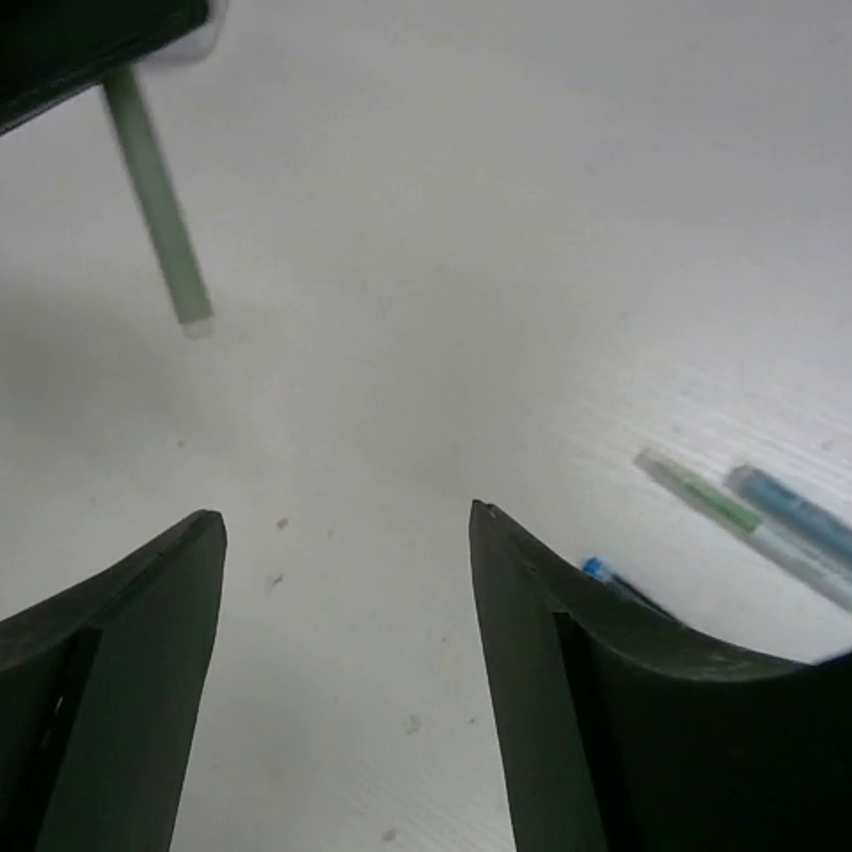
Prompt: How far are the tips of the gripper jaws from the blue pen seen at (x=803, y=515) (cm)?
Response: 21.9 centimetres

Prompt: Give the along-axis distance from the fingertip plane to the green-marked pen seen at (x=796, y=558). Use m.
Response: 0.056 metres

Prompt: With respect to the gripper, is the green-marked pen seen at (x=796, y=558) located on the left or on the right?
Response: right

